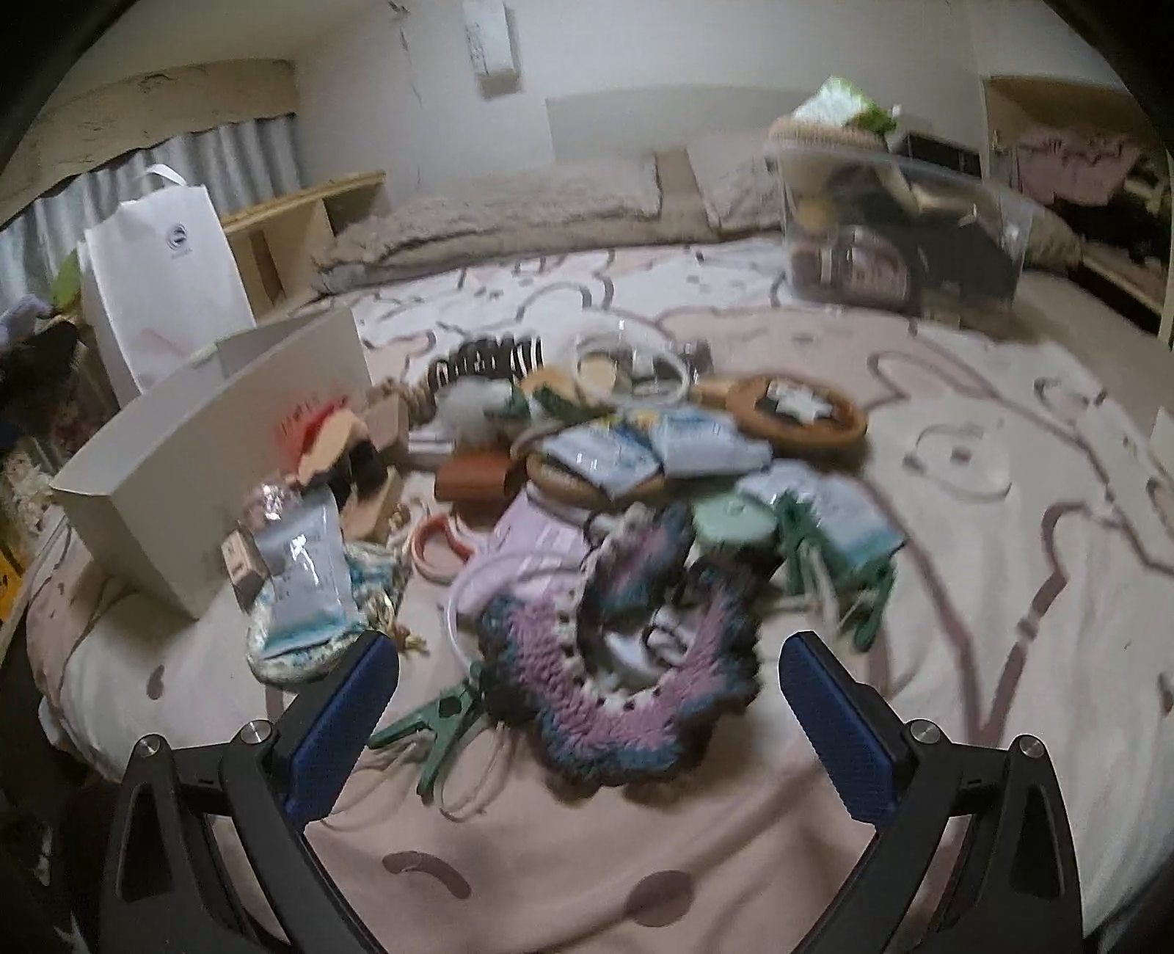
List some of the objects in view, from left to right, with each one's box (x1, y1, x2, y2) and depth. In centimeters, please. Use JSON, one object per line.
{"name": "wooden block", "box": [221, 530, 269, 609], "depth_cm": 22.3}
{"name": "wooden block", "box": [297, 408, 368, 486], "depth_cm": 29.2}
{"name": "brown pillow", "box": [312, 150, 720, 294], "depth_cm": 75.5}
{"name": "wooden block", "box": [340, 467, 403, 545], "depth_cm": 25.5}
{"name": "wooden block", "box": [361, 391, 409, 460], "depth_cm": 31.7}
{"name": "green plastic clip", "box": [368, 663, 484, 802], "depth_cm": 16.3}
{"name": "white plastic ring", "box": [443, 550, 580, 672], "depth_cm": 21.9}
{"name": "purple crocheted scrunchie", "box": [478, 505, 759, 787], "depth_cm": 14.5}
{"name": "wooden oval hairbrush", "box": [726, 374, 867, 455], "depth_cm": 25.3}
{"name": "green plastic clip", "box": [774, 494, 895, 652], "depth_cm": 19.3}

